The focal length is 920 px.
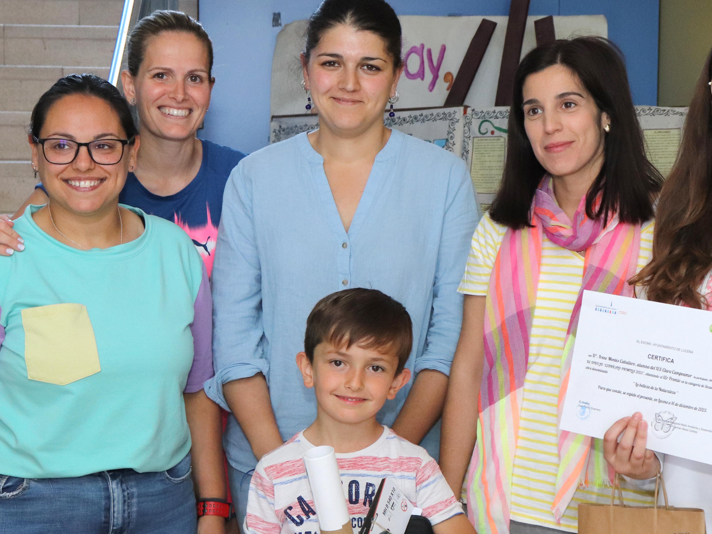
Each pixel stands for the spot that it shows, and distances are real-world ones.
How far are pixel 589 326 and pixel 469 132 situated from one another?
7.92 feet

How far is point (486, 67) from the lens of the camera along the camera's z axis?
14.8ft

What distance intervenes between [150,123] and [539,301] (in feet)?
3.61

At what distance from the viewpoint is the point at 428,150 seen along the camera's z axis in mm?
2058

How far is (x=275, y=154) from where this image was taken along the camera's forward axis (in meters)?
2.06

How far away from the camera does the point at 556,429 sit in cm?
172

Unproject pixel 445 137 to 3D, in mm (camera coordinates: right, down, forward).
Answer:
(387, -558, 3954)

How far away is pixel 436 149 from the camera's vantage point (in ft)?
6.78

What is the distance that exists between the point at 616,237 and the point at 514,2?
305 centimetres

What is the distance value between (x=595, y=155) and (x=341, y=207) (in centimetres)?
57

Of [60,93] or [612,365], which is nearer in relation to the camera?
[612,365]

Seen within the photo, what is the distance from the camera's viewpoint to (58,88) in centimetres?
180

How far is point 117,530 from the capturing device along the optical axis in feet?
5.57

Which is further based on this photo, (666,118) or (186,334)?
(666,118)

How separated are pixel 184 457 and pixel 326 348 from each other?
40 centimetres

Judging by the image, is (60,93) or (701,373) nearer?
(701,373)

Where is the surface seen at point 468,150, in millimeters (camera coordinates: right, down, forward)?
(466, -484, 3780)

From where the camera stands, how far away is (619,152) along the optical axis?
1.77 m

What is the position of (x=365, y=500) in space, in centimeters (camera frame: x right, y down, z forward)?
(2, 42, 165)

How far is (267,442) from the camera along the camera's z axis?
6.30 feet

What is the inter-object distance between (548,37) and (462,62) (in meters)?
0.44

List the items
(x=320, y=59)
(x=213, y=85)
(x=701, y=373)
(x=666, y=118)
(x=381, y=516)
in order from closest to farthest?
(x=701, y=373) → (x=381, y=516) → (x=320, y=59) → (x=213, y=85) → (x=666, y=118)

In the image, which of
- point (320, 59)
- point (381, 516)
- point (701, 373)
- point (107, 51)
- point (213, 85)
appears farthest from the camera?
point (107, 51)
